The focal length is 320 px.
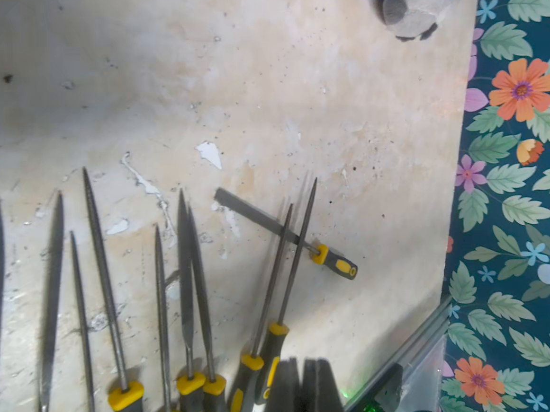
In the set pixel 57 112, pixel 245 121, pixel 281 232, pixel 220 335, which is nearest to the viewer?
pixel 57 112

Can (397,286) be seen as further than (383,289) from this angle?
Yes

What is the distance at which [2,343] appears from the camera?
0.527ft

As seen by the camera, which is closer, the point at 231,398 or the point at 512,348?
the point at 231,398

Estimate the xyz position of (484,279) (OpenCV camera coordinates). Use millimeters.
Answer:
(385, 126, 544)

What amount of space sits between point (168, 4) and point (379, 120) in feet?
0.744

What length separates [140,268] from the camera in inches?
7.62

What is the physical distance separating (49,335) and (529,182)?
607 mm

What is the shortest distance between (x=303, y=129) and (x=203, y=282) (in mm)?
132

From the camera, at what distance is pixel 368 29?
0.937ft

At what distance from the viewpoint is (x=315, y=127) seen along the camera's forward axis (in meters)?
0.265

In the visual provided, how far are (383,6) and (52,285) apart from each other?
30.8 centimetres

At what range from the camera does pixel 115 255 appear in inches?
7.23

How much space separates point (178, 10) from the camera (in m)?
0.179

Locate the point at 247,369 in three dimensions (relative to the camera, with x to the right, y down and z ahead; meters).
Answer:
(-0.019, 0.117, 0.252)

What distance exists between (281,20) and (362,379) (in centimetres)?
39.3

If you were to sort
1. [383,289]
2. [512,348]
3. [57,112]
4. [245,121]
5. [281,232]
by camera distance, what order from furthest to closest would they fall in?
1. [512,348]
2. [383,289]
3. [281,232]
4. [245,121]
5. [57,112]

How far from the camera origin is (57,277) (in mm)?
168

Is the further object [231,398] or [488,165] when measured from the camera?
[488,165]

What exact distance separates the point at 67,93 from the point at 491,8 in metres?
0.592

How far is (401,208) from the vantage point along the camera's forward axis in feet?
1.302

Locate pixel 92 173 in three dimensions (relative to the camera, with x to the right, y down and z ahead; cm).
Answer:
(-8.9, -1.5, 16.9)

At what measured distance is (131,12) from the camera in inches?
6.51
